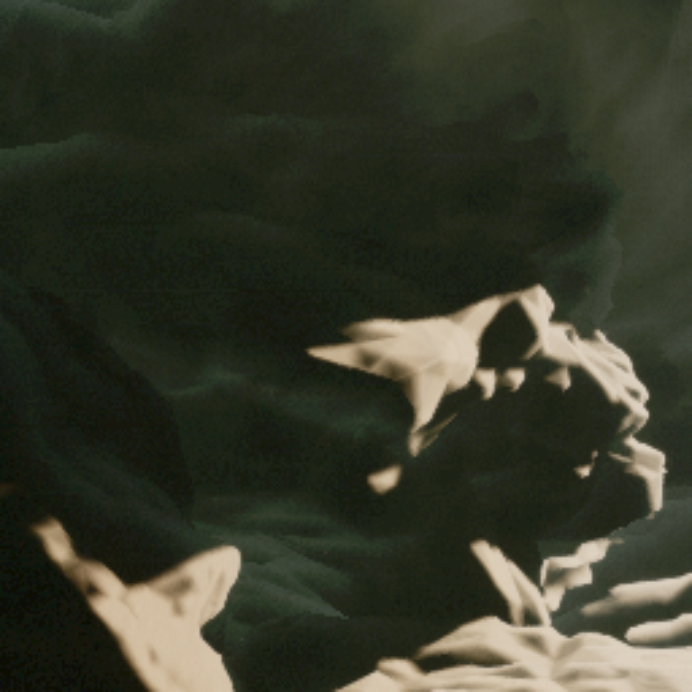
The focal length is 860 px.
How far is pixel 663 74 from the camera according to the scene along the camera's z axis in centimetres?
2104

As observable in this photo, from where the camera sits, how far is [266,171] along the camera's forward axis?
16.7 m

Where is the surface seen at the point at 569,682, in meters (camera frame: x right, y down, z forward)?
(2.85, 4.32, 10.67)

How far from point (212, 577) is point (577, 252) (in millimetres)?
10388

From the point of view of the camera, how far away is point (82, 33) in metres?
21.9

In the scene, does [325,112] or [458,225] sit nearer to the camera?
[458,225]

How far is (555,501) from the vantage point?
663 inches

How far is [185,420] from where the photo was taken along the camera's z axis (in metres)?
13.9

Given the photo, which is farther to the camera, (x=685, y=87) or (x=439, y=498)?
(x=685, y=87)

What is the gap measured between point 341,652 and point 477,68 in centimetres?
1245

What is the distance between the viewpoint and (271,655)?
44.8ft

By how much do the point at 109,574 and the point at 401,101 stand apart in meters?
13.5

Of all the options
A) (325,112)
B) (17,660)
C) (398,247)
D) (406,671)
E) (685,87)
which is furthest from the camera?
(685,87)

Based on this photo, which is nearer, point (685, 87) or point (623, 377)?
point (623, 377)

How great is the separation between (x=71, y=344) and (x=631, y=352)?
68.8ft

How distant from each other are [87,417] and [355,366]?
147 inches

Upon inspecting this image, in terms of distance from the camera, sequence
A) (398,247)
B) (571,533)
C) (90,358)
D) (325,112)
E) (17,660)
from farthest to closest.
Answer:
(325,112), (571,533), (398,247), (90,358), (17,660)

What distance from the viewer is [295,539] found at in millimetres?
15278

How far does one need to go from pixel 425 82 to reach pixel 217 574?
12.9m

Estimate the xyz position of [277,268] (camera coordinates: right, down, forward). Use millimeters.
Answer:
(-946, -1022, 12120)

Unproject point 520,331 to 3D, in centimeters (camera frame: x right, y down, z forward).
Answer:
(303, -21, 1500)

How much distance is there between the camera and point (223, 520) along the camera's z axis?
1488 cm

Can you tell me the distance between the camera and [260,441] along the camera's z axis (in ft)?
42.0
